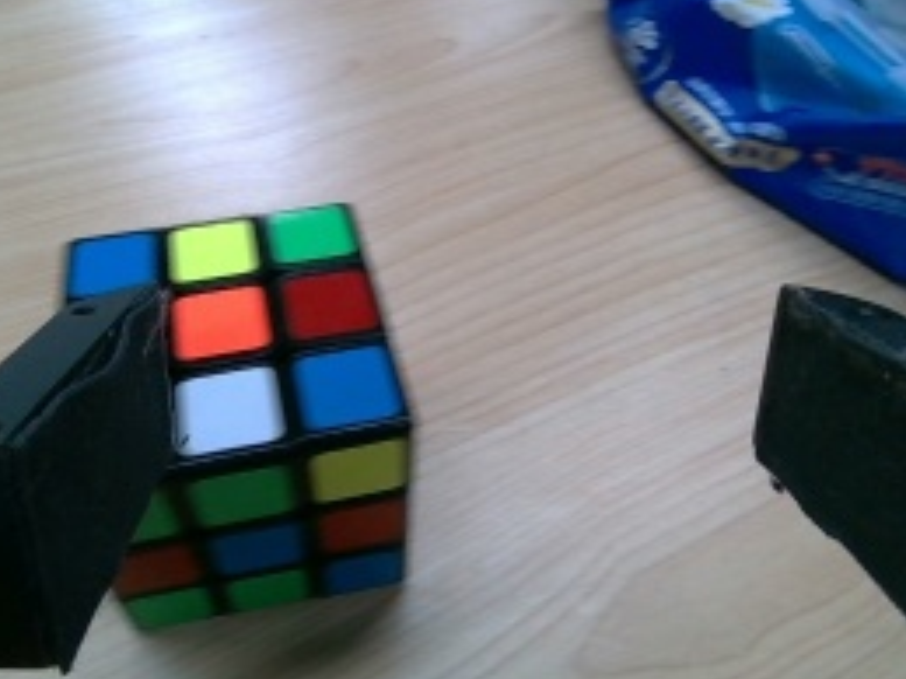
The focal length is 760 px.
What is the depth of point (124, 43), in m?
0.306
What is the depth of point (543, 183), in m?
0.247
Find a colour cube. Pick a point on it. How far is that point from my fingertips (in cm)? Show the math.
Where the fingertips would meet: pixel (455, 328), depth ≈ 11.2 cm
Colour cube: pixel (253, 400), depth ≈ 12.0 cm
Ahead = object depth − fingertip depth = 12.0 − 11.2 = 0.8 cm
Right of the fingertips ≈ -3.1 cm
Down from the fingertips ≈ 1.2 cm
Distance = √(ahead² + right² + down²) = √(0.8² + (-3.1)² + 1.2²) = 3.4 cm
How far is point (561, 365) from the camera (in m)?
0.197
